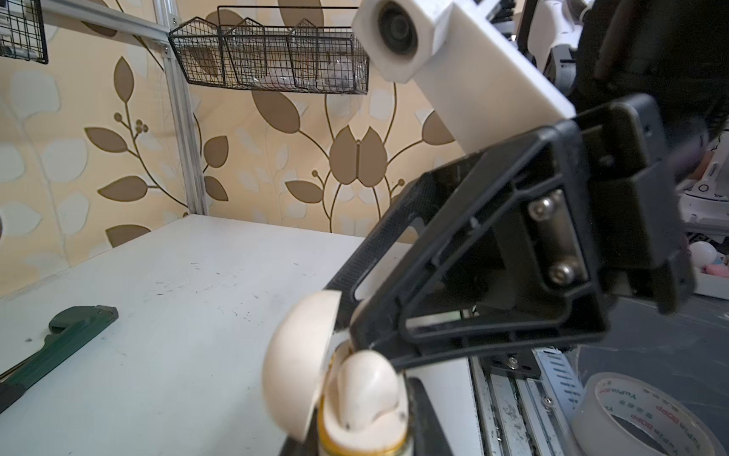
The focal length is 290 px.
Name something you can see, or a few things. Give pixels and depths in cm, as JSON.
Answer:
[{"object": "white earbud", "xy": [367, 386], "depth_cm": 6.2}, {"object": "cream charging case", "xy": [363, 446], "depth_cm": 5.6}, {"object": "tape roll", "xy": [648, 423], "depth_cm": 28.9}]

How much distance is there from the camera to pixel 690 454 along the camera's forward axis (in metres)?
0.25

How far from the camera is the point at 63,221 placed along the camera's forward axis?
0.54 meters

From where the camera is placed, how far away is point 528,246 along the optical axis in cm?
9.3

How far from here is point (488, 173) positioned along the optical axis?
0.09 m

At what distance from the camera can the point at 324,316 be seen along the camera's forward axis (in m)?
0.09

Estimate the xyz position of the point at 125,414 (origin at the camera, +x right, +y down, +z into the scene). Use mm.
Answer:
(-244, 177, 289)

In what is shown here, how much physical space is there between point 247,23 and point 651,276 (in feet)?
2.61

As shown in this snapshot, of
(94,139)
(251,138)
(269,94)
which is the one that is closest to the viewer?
(94,139)

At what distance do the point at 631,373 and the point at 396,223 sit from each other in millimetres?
444

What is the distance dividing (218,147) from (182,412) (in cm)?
66.7

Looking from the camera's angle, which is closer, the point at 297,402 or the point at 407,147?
the point at 297,402

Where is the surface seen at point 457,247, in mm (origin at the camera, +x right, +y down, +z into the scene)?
(28, 6, 86)

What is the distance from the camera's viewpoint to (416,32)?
10.9 cm

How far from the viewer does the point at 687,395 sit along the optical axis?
33.8cm

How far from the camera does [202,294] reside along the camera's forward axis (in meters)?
0.47

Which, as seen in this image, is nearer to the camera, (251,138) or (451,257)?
(451,257)

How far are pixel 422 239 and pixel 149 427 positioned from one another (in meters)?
0.35
